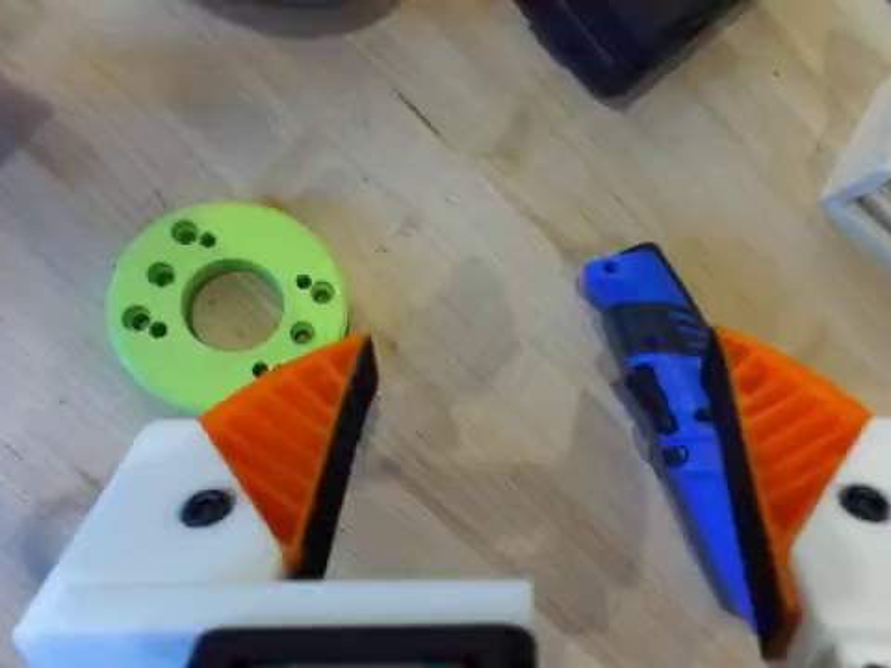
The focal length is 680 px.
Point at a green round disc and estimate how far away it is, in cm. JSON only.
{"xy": [212, 240], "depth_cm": 27.9}
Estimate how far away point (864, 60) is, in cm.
44.9
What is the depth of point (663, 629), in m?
0.330
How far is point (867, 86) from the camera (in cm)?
44.6
